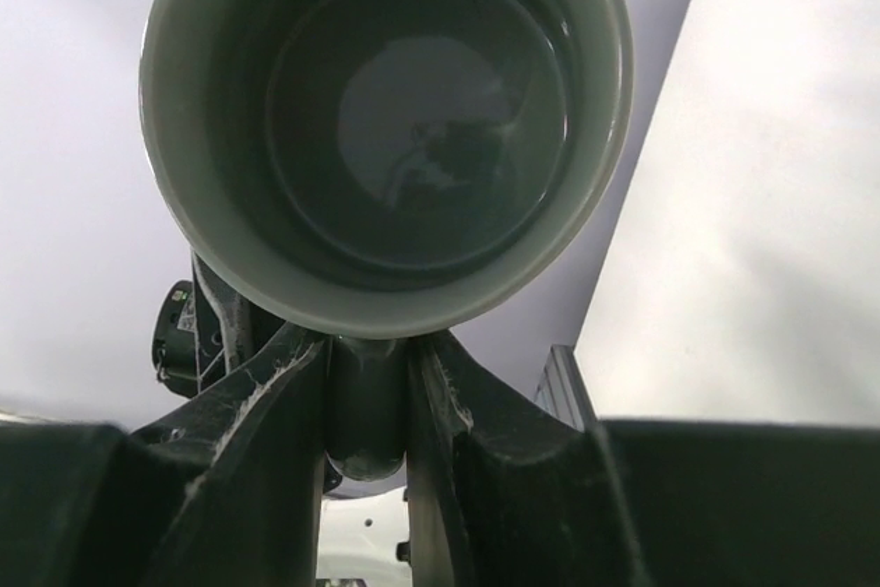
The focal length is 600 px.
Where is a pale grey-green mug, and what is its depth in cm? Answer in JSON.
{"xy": [389, 63], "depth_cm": 13.8}
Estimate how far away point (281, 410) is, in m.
0.084
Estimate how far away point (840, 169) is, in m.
0.296
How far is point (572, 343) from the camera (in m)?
0.729
